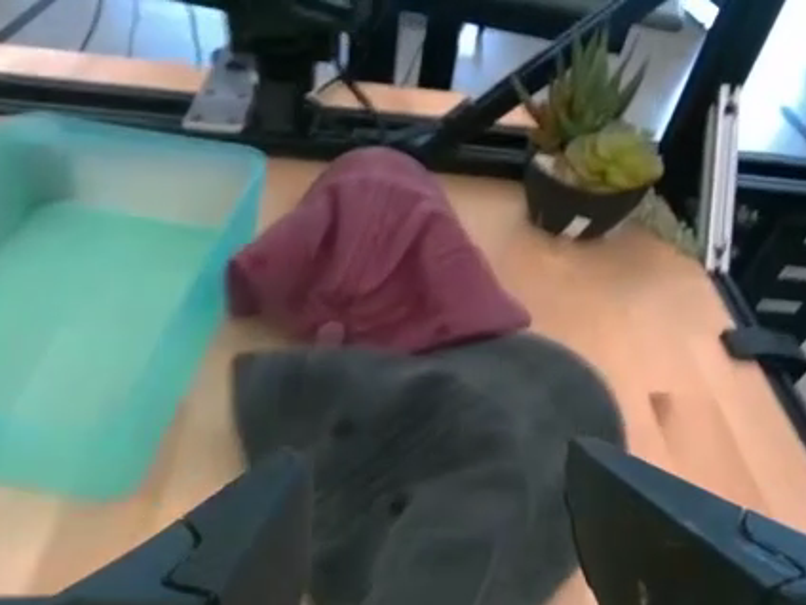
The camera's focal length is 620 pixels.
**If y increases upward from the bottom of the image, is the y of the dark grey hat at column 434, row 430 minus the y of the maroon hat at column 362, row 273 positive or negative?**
negative

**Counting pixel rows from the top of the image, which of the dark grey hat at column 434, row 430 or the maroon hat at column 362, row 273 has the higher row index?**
the dark grey hat

